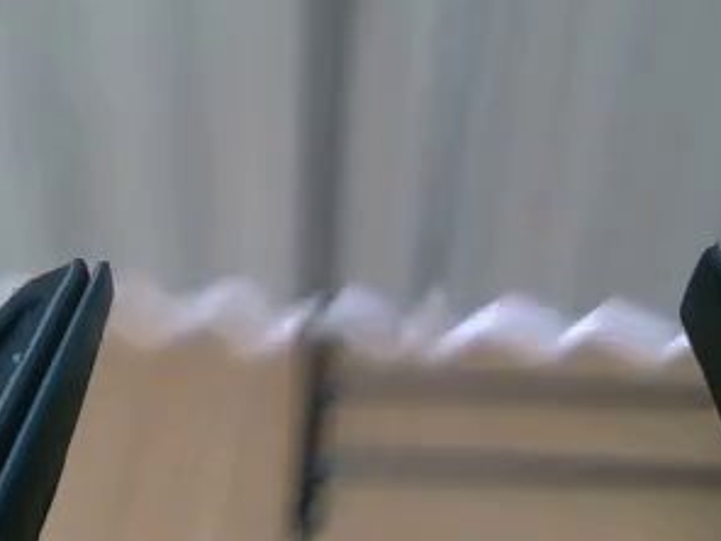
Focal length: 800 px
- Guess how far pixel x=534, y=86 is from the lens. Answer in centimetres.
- 111.6 centimetres
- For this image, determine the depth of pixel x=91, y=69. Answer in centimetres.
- 113.2 centimetres
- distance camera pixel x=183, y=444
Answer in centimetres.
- 107.6 centimetres
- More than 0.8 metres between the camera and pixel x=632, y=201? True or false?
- true
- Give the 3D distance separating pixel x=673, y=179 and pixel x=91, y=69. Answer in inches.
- 33.3 inches
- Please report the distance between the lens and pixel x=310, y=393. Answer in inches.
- 45.6 inches
